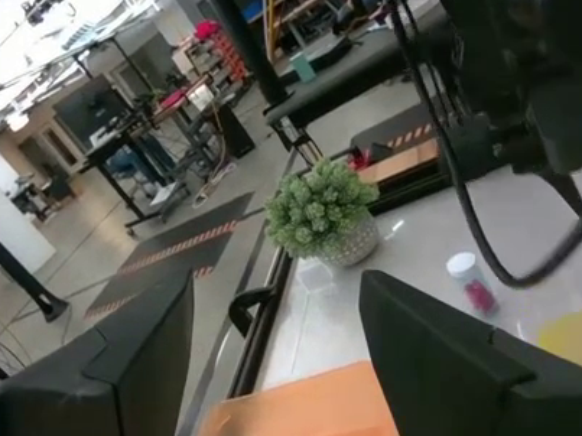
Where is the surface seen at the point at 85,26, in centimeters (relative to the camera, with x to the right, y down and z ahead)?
(-227.0, -212.3, 488.7)

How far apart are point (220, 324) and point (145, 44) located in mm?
3774

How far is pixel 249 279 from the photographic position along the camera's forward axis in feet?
8.858

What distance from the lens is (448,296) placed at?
1.698ft

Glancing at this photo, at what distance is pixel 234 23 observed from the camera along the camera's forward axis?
3.227 feet

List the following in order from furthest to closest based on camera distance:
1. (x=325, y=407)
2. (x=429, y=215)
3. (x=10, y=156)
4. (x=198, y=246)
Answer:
(x=10, y=156) → (x=198, y=246) → (x=429, y=215) → (x=325, y=407)

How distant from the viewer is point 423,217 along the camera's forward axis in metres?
0.653

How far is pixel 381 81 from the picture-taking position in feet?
3.131

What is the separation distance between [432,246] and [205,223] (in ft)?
10.961

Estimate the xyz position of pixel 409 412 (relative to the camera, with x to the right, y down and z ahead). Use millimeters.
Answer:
(21, 35, 87)

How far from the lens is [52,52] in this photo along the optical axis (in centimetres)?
481.9

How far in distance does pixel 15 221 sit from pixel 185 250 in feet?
7.376

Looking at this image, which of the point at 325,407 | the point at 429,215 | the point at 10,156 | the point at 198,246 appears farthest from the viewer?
the point at 10,156

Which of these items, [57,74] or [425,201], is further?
[57,74]

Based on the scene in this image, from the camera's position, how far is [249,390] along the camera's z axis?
565 mm

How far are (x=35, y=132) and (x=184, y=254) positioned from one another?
2.761 m

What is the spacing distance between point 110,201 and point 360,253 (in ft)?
17.128

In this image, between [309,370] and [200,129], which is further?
[200,129]

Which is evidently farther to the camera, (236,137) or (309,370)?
(236,137)

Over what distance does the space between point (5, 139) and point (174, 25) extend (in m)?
2.279

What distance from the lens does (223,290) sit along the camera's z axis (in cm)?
277.9

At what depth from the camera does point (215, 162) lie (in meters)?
4.805

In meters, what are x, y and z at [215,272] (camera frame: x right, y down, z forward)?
(-0.494, 0.351, 3.019)
